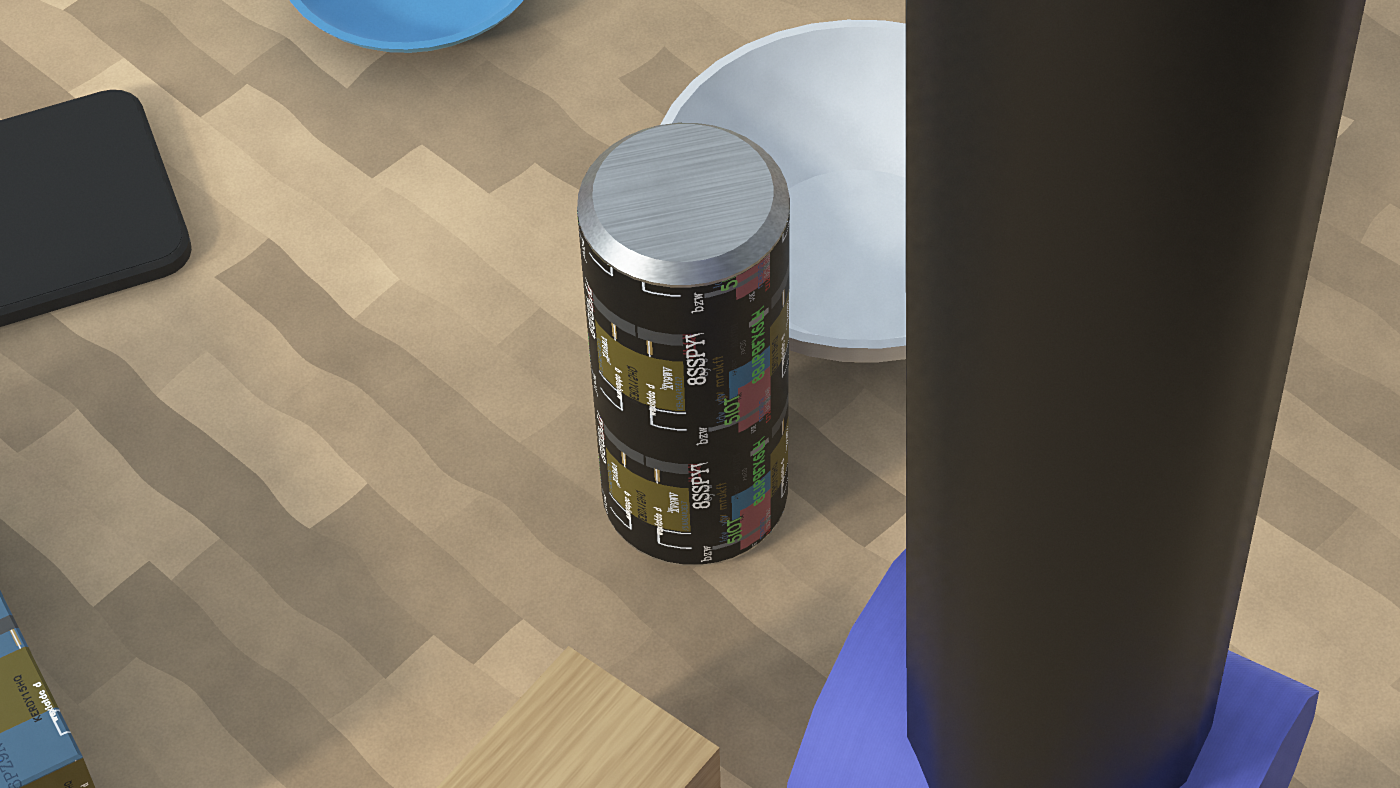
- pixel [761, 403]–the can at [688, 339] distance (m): 0.043
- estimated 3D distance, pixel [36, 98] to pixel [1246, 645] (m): 0.419
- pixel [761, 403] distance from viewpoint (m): 0.735
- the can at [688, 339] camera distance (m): 0.699
